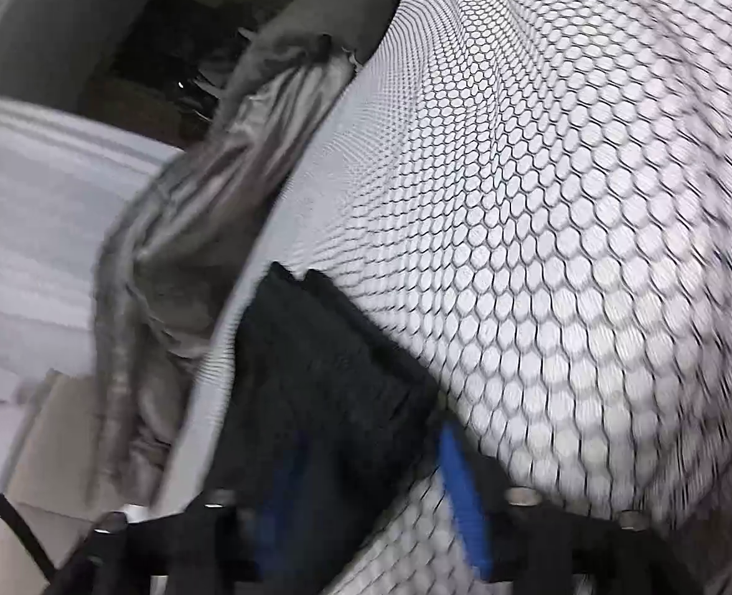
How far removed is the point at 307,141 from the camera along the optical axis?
2.186ft

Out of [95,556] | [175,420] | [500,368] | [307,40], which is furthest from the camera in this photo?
[175,420]

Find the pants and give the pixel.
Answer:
(322, 400)

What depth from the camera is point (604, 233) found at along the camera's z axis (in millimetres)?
95

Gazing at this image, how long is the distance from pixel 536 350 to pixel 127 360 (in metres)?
0.80

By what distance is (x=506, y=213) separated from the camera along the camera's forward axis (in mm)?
141

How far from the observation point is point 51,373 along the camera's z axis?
1.50 meters

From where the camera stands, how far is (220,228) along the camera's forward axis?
0.69 m

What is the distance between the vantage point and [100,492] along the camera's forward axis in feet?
3.72

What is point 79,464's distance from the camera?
117.5 centimetres

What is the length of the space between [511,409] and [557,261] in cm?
5.0

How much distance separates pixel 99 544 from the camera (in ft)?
0.18

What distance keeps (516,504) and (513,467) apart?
2.9 cm

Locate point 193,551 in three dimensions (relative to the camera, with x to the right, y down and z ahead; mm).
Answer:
(-35, 50, 58)

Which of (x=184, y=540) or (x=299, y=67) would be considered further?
(x=299, y=67)

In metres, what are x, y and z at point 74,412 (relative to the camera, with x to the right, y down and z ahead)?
(-1.397, 0.524, 1.363)

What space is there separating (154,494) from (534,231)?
3.661ft

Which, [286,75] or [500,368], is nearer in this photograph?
[500,368]
